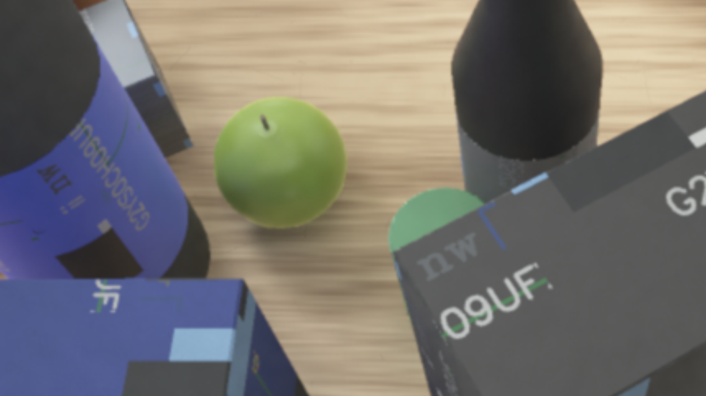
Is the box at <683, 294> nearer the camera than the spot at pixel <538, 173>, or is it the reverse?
The box at <683, 294>.
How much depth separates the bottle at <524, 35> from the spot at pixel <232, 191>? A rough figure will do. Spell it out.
Fifteen centimetres.
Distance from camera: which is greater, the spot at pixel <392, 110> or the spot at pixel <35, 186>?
The spot at pixel <392, 110>.
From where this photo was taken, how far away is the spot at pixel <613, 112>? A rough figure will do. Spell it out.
Fifty-five centimetres.
